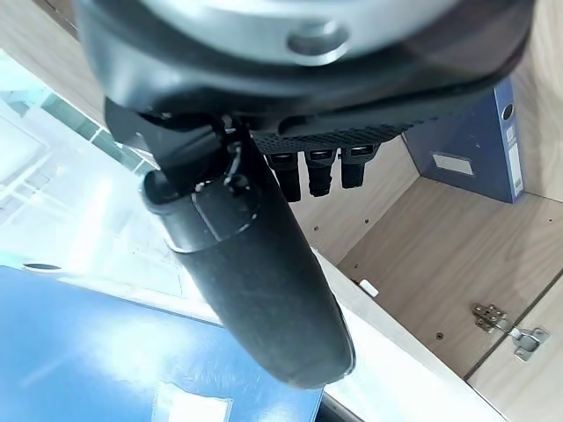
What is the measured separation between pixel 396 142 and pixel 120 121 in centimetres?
58.8

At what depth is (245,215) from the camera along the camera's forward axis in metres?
0.065

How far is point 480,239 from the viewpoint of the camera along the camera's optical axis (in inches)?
19.07

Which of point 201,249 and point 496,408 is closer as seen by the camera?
point 201,249

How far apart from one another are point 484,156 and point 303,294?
0.491 metres

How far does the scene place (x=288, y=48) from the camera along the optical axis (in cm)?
4.4

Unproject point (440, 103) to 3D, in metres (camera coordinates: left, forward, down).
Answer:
(-0.033, 0.056, -0.024)

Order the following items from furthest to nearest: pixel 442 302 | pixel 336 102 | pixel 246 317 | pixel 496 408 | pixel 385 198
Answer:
pixel 385 198 → pixel 442 302 → pixel 496 408 → pixel 246 317 → pixel 336 102

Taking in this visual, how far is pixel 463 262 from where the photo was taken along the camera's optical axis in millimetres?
479

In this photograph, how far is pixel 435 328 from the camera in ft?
1.462

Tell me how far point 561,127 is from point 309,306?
18.23 inches

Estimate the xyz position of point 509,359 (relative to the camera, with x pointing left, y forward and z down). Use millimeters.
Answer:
(-321, 370, 196)

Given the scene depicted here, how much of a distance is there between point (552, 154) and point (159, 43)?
53.1 centimetres

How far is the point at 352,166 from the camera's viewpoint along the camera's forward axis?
154mm

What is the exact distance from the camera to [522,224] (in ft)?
1.498

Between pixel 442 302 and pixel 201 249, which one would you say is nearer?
pixel 201 249

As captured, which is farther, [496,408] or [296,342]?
[496,408]

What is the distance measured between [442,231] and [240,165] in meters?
0.577

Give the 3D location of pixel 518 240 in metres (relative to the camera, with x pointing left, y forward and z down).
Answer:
(-0.401, 0.448, 0.036)

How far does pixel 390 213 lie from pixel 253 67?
63.6cm

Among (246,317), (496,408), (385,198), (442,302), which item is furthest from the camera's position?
(385,198)

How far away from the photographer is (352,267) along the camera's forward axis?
607mm

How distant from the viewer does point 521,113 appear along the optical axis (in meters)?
0.364
